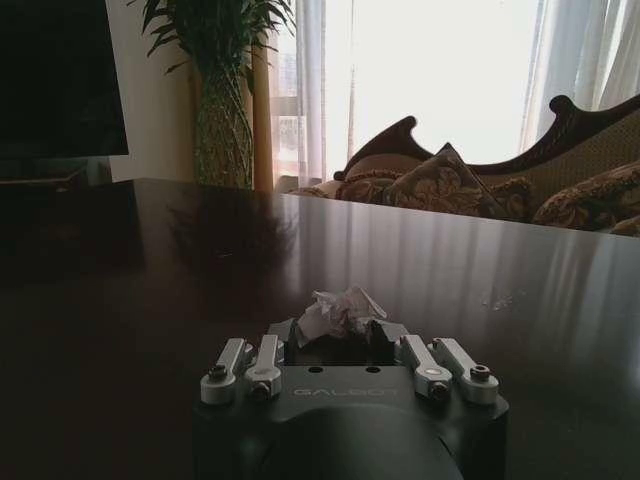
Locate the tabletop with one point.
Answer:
(151, 251)

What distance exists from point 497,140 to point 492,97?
216 millimetres

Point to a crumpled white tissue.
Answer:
[340,303]

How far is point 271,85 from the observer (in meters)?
2.569

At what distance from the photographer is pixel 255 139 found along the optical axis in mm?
2600

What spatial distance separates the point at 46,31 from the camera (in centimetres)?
183.1

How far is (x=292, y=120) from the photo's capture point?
8.521 ft

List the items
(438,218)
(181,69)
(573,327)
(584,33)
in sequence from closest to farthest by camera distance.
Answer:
(573,327)
(438,218)
(584,33)
(181,69)

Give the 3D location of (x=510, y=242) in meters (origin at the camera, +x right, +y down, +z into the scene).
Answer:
(0.185, -0.001, 0.367)

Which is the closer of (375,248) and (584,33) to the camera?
(375,248)

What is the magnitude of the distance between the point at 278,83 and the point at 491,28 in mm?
1305

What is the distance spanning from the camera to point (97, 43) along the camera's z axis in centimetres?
191.6

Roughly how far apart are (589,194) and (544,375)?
1.241 meters

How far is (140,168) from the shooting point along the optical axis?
8.096 feet

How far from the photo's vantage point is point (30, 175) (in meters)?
1.997

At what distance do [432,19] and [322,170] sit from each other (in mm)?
1036

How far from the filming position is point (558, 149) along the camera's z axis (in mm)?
1396

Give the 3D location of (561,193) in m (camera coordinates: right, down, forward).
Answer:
(0.793, -0.161, 1.241)

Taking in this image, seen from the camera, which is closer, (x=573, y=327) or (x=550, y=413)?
(x=550, y=413)
